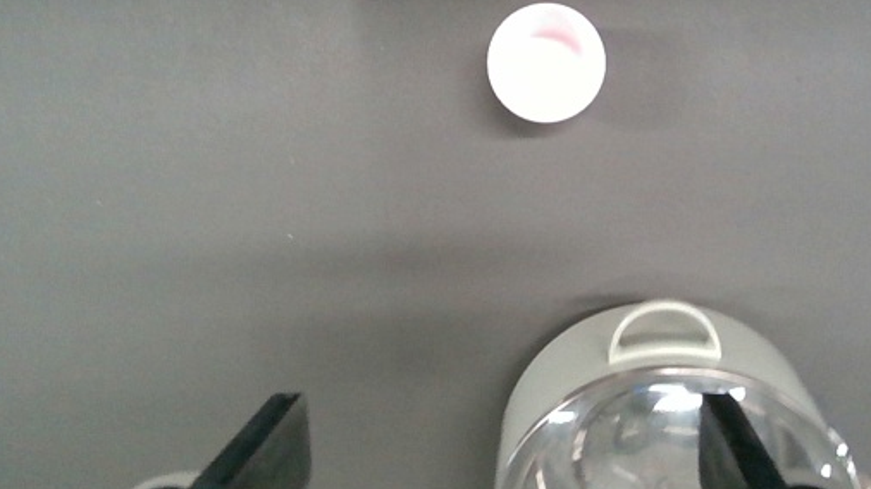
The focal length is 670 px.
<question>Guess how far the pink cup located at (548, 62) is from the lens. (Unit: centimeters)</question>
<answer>50.9 centimeters.</answer>
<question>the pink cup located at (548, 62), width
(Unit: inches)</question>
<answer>About 3.2 inches, judging by the image.</answer>
